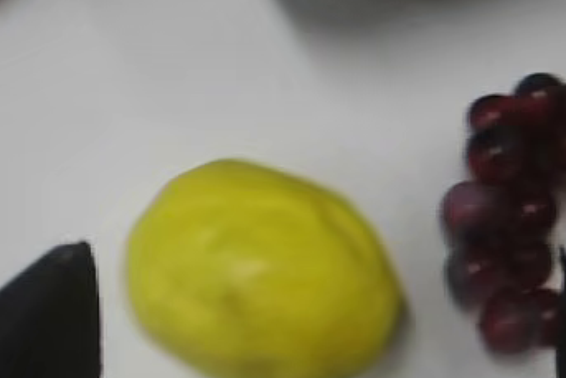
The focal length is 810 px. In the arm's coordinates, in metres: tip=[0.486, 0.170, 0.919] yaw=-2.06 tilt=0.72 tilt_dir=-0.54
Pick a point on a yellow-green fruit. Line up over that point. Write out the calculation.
Yellow-green fruit: at (316, 309)
Going straight down, the gripper lands at: (302, 334)
Offset right in the image ≈ 0.003 m
Offset up in the image ≈ 0.006 m
Image right, in the arm's axes = (cos(yaw), sin(yaw)) = (cos(-2.06), sin(-2.06)) = (-0.470, -0.883)
Image up, in the arm's axes = (-sin(yaw), cos(yaw)) = (0.883, -0.470)
Move = offset right × image right + offset up × image up = 0.003 × (-0.470, -0.883) + 0.006 × (0.883, -0.470) = (0.004, -0.005) m
Goal = tip + move = (0.486, 0.170) + (0.004, -0.005) = (0.490, 0.165) m
Length of the move = √(0.004² + (-0.005)²) = 0.006 m
Lined up to begin with (within 0.02 m)? 0.006 < 0.02, so yes
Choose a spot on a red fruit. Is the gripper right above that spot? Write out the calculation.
Red fruit: at (510, 322)
Going straight down, the gripper lands at: (302, 334)
Offset right in the image ≈ 0.062 m
Offset up in the image ≈ 0.006 m
Image right, in the arm's axes = (cos(yaw), sin(yaw)) = (cos(-2.06), sin(-2.06)) = (-0.470, -0.883)
Image up, in the arm's axes = (-sin(yaw), cos(yaw)) = (0.883, -0.470)
Move = offset right × image right + offset up × image up = 0.062 × (-0.470, -0.883) + 0.006 × (0.883, -0.470) = (-0.024, -0.058) m
Goal = tip + move = (0.486, 0.170) + (-0.024, -0.058) = (0.462, 0.112) m
Length of the move = √((-0.024)² + (-0.058)²) = 0.063 m
Lined up (within 0.02 m)? 0.063 ≥ 0.02, so no
